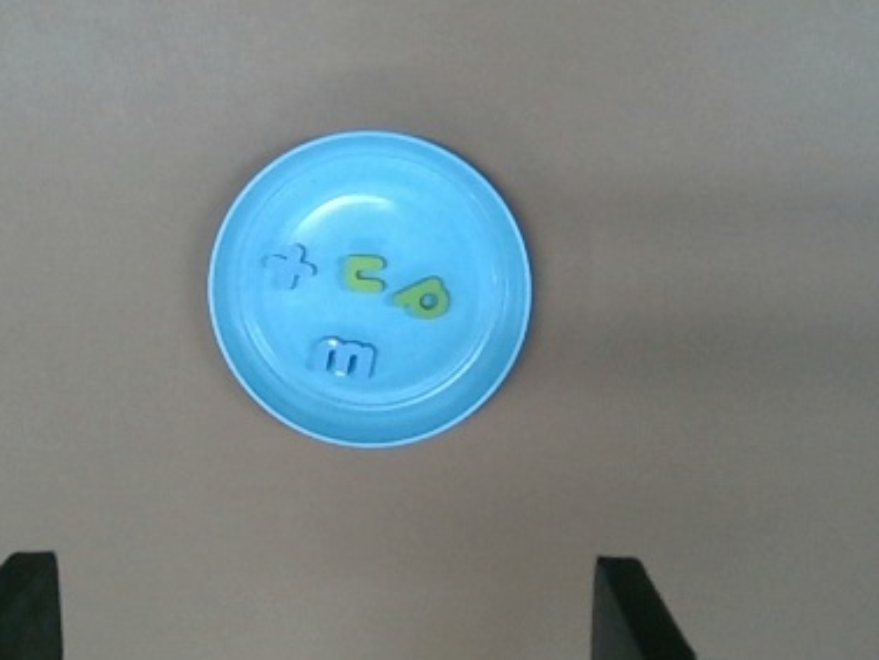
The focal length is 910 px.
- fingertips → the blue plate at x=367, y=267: 42 centimeters.
